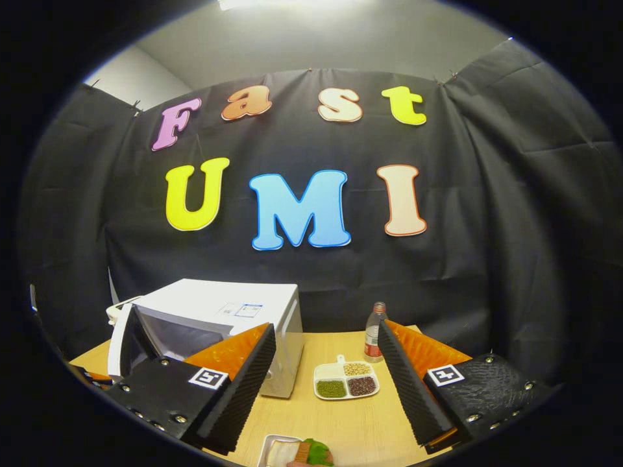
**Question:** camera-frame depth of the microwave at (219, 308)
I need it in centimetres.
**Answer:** Its depth is about 39.9 centimetres.

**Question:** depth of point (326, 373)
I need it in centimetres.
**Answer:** Its depth is about 42.4 centimetres.

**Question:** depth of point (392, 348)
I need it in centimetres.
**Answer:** Its depth is about 10.5 centimetres.

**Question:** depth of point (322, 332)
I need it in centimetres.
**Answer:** Its depth is about 70.7 centimetres.

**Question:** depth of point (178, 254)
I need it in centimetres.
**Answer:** Its depth is about 71.9 centimetres.

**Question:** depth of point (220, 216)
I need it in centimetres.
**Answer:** Its depth is about 72.1 centimetres.

